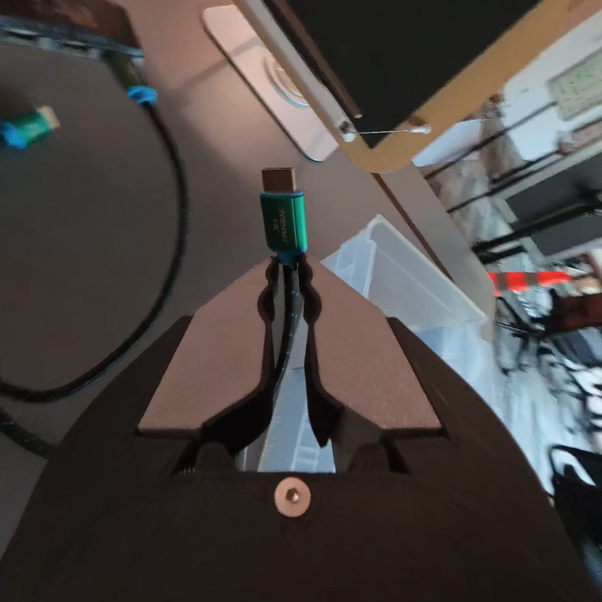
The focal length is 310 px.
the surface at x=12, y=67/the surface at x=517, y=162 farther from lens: the surface at x=517, y=162
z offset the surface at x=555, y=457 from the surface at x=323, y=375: 1.70 meters
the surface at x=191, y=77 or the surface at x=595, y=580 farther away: the surface at x=595, y=580
